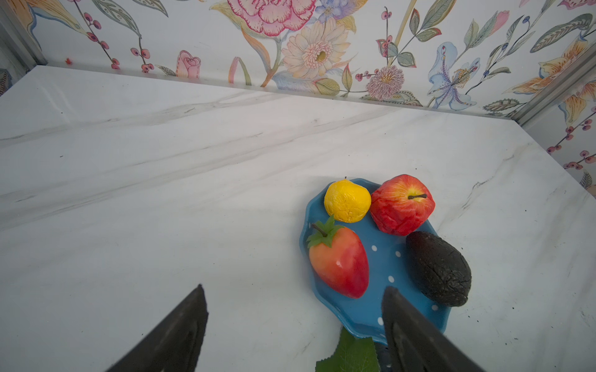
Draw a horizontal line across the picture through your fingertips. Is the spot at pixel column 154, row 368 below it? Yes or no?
yes
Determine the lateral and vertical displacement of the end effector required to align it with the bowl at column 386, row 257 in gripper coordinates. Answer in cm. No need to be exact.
right: 12 cm and down: 12 cm
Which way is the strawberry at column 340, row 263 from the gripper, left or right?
right
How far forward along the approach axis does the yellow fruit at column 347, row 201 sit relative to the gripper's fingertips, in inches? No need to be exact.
6 in
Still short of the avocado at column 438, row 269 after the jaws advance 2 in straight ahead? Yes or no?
yes
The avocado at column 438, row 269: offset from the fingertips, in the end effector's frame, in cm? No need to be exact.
right: 15 cm, down: 9 cm and forward: 9 cm
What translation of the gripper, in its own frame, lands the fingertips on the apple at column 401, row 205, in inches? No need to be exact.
right: 5 in, down: 2 in and forward: 6 in
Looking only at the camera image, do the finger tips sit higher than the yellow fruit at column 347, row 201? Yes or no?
no
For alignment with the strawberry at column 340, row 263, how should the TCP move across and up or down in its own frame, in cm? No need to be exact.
right: 4 cm and down: 7 cm
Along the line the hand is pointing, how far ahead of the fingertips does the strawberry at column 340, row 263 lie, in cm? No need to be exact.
9 cm
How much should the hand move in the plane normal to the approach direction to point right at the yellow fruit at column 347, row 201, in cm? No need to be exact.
right: 6 cm and down: 4 cm
